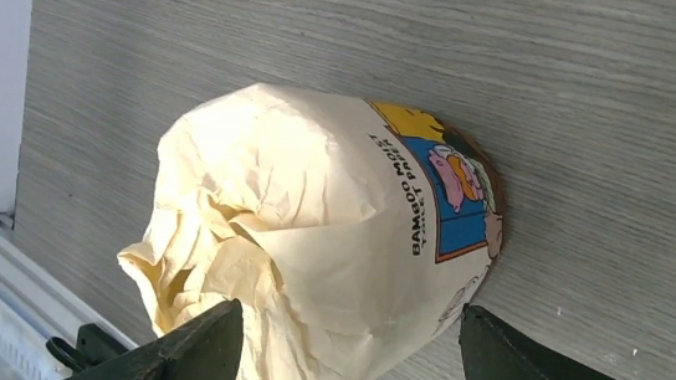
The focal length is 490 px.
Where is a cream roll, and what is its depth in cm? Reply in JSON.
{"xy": [318, 234], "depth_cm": 13.4}
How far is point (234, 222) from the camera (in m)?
0.145
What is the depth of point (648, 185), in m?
0.196
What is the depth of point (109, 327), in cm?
40.2
